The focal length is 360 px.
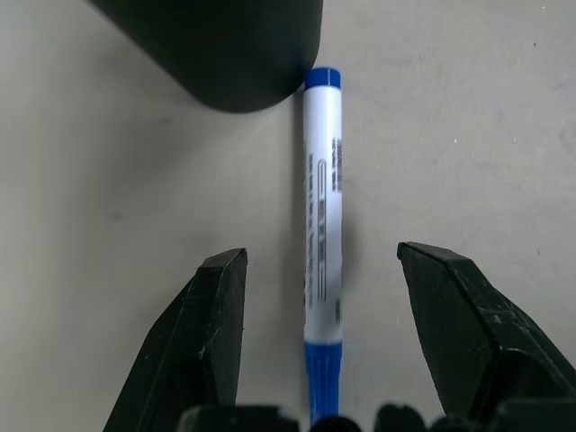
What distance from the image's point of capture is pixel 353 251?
0.131 meters

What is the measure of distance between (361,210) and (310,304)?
0.130 feet

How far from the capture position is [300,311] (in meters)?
0.130

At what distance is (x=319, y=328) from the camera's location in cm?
11.7

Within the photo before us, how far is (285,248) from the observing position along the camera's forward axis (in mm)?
132

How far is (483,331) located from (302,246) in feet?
0.243

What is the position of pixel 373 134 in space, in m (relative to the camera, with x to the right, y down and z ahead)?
(0.031, -0.032, 0.134)

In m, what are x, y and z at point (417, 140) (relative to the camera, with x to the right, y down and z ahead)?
(0.048, -0.029, 0.132)

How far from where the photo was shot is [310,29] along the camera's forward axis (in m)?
0.106

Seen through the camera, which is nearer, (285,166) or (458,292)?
(458,292)

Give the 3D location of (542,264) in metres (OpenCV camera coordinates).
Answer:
(0.091, 0.017, 0.127)

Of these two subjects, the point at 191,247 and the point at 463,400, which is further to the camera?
the point at 191,247

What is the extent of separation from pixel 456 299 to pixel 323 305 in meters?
0.051

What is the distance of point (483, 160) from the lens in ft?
0.428

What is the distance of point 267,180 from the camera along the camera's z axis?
134 mm

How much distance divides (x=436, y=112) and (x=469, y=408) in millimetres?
102

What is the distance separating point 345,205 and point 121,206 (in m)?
0.085

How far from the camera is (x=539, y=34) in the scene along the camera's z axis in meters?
0.133

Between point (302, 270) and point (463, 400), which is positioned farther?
point (302, 270)

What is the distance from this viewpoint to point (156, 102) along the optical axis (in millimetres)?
133

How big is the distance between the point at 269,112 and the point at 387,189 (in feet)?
0.173
